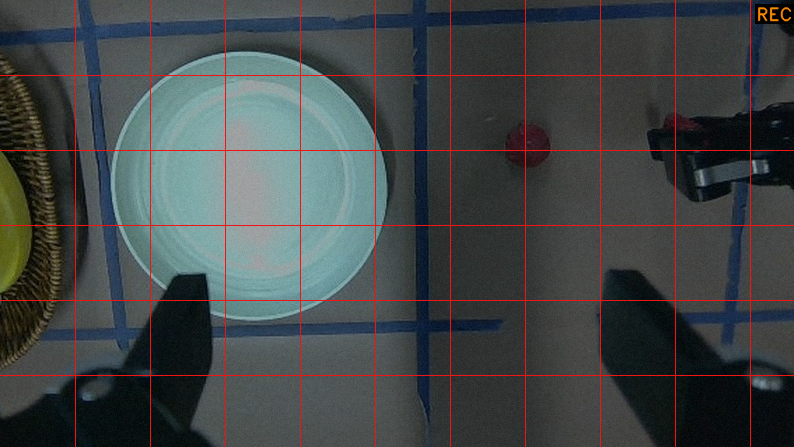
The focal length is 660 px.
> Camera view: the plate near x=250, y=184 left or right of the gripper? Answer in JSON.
{"result": "left"}
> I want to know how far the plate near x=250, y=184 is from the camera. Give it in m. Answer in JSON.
{"result_m": 0.485}
